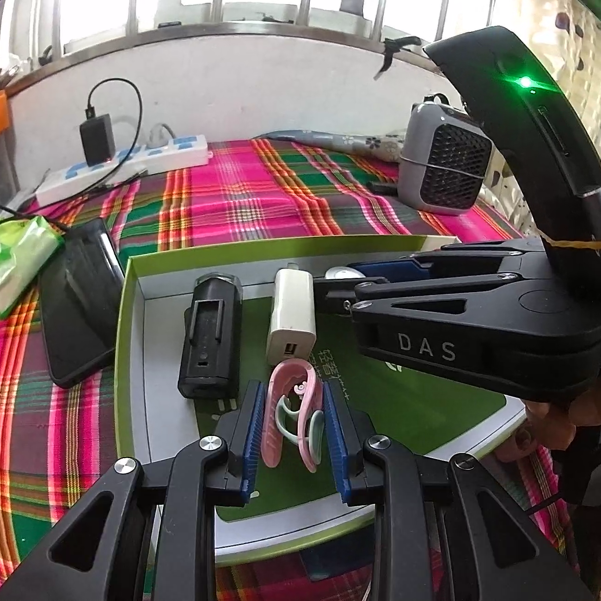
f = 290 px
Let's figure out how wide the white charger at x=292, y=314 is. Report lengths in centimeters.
around 2.0 centimeters
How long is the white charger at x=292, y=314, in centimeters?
around 4.4 centimeters
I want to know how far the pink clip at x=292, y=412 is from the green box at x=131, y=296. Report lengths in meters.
around 0.099 meters
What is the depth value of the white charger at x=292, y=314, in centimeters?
around 12.7 centimeters
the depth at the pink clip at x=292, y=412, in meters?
around 0.114 meters
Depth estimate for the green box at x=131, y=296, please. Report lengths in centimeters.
around 13.2 centimeters
